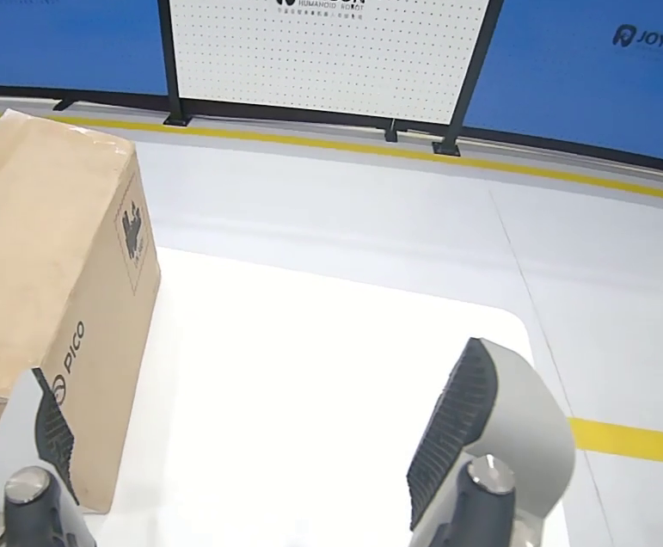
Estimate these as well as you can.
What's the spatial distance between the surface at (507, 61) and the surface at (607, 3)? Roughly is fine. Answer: Roughly 0.4 m.
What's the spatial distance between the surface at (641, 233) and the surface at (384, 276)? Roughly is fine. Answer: Roughly 1.3 m.
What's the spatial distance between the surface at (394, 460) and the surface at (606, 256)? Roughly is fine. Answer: Roughly 1.9 m.
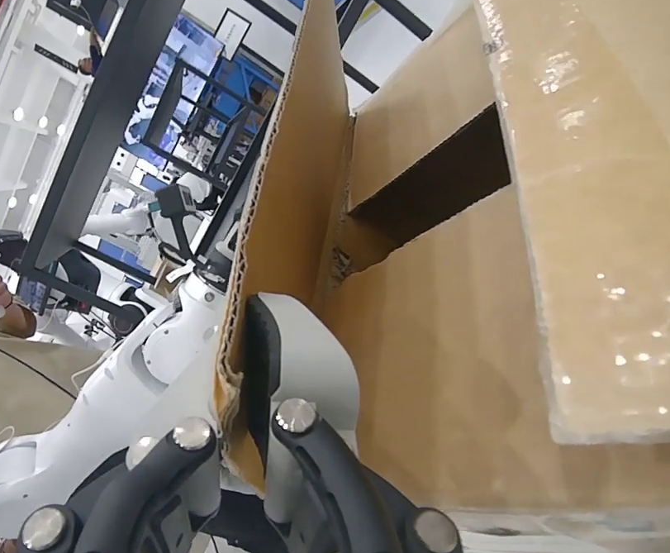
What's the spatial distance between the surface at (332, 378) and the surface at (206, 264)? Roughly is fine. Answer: Roughly 0.4 m.
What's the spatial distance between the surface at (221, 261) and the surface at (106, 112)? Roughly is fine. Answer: Roughly 0.5 m.
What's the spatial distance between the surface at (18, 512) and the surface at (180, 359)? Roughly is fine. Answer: Roughly 0.3 m.
